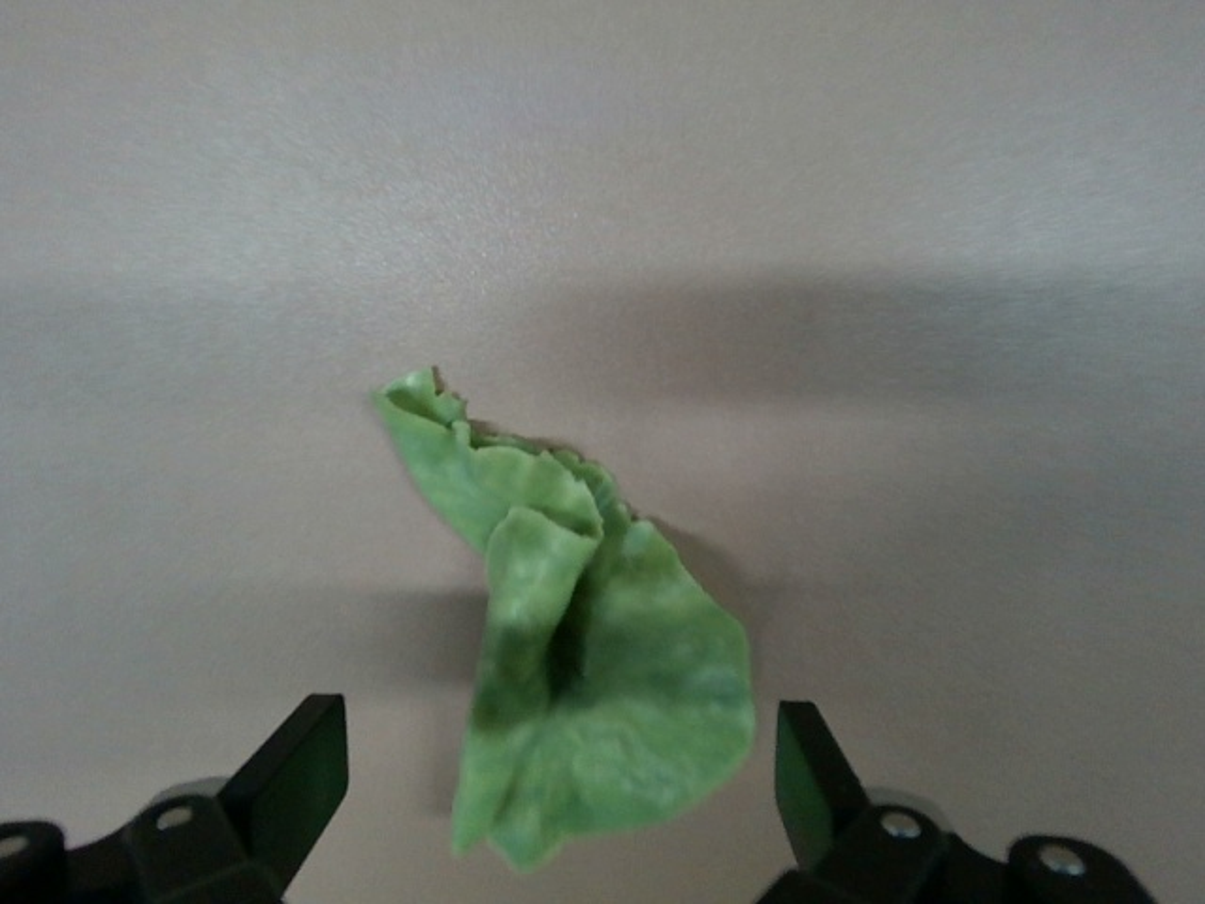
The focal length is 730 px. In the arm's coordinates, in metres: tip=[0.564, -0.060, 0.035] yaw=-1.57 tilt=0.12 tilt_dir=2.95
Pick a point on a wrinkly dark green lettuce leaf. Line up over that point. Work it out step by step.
Wrinkly dark green lettuce leaf: pixel (577, 650)
Where the gripper would land: (571, 674)
Gap right in the picture: about 0.001 m
Gap up in the picture: about 0.007 m
Picture right, in the arm's axes = (cos(yaw), sin(yaw)) = (cos(-1.57), sin(-1.57)) = (0.001, -1.000)
Picture up, in the arm's axes = (-sin(yaw), cos(yaw)) = (1.000, 0.001)
Move = gap right * picture right + gap up * picture up = 0.001 * (0.001, -1.000) + 0.007 * (1.000, 0.001) = (0.007, -0.001) m
New position = tip + move = (0.564, -0.060) + (0.007, -0.001) = (0.571, -0.061) m
Length of the move = sqrt(0.007^2 + (-0.001)^2) = 0.007 m
Lined up to begin with (within 0.02 m)? 0.007 < 0.02, so yes
